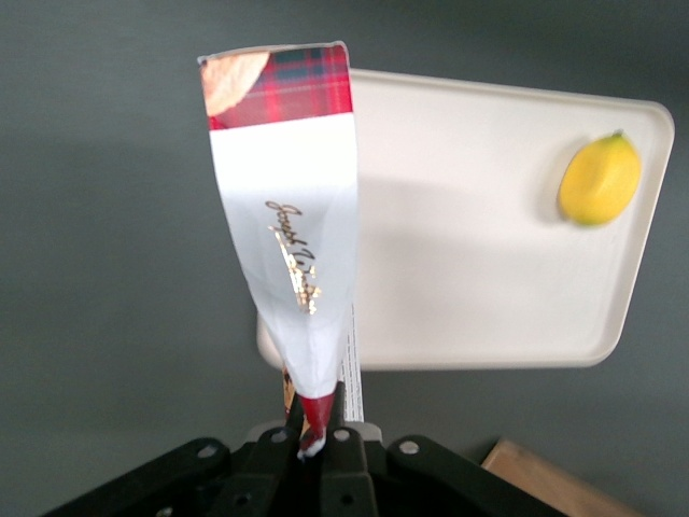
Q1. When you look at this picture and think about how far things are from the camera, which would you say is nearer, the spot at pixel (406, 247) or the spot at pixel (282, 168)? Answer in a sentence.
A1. Between the spot at pixel (406, 247) and the spot at pixel (282, 168), the lens is nearest to the spot at pixel (282, 168).

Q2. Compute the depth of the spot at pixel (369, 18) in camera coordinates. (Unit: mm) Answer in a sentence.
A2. The z-distance from the camera to the spot at pixel (369, 18) is 332 millimetres.

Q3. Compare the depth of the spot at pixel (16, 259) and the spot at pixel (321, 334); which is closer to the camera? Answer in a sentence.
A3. Comparing the spot at pixel (16, 259) with the spot at pixel (321, 334), the nearer to the camera is the spot at pixel (321, 334).

